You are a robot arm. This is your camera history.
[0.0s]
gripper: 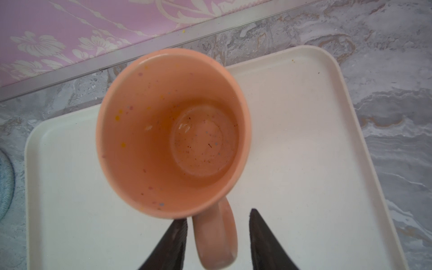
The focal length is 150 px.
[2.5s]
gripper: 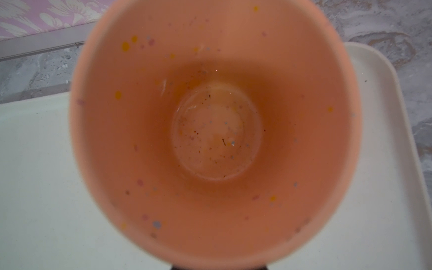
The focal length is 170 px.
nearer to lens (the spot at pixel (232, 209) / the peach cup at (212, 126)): the spot at pixel (232, 209)
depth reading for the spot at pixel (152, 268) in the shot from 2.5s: 146mm
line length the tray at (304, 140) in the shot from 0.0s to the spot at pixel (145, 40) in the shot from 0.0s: 239mm
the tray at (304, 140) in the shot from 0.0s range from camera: 162mm
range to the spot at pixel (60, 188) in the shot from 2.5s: 160mm
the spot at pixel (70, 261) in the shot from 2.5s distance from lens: 154mm
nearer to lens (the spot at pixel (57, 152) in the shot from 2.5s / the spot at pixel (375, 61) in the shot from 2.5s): the spot at pixel (375, 61) in the shot from 2.5s
